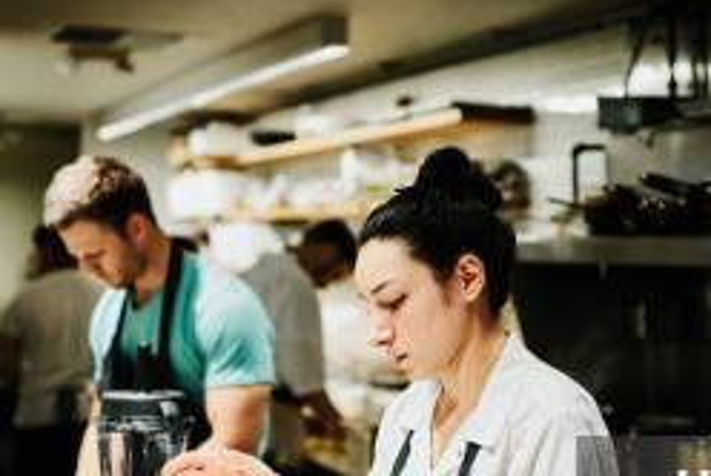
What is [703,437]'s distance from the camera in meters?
4.78

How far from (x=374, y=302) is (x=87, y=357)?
17.3 ft

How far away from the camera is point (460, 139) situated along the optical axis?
7144mm

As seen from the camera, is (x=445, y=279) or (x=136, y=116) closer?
(x=445, y=279)

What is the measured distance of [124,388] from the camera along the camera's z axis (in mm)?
3860

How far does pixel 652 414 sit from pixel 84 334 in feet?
10.5

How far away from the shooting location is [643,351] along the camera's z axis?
5544mm

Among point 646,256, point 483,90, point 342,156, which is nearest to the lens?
point 646,256

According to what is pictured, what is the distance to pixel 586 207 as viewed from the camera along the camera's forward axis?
5.17m

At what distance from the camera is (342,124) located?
9.08 meters

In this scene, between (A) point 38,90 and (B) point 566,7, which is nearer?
(B) point 566,7

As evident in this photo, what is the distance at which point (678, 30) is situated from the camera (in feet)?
17.7

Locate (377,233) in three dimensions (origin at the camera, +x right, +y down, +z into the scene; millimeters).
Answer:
(35, -7, 2382)

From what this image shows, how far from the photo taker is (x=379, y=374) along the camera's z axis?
7.62 metres

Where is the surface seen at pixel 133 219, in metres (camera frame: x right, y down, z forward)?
(-0.56, -0.05, 3.74)

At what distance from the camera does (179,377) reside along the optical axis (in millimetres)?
3782

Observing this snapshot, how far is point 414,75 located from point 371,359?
155cm

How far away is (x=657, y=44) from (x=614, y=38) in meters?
0.32

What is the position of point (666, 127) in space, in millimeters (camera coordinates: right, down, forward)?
(1147, -407, 5408)

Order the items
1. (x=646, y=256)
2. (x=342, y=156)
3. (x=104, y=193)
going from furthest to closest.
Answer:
(x=342, y=156) > (x=646, y=256) > (x=104, y=193)

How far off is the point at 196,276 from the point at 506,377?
166cm

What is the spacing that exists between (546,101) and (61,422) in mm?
2841
